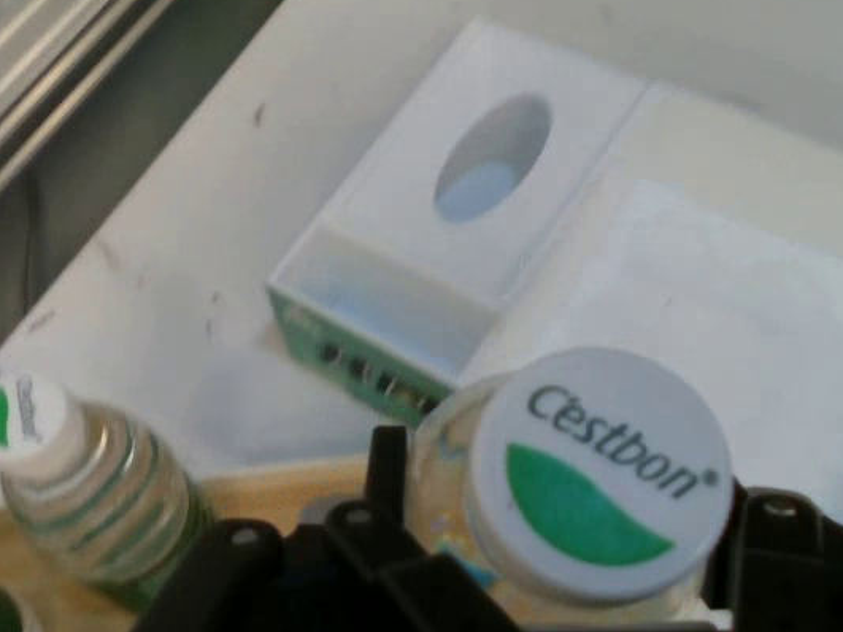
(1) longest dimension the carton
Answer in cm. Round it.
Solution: I'd put the carton at 21 cm.
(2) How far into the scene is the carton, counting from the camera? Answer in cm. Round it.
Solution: That's 46 cm.
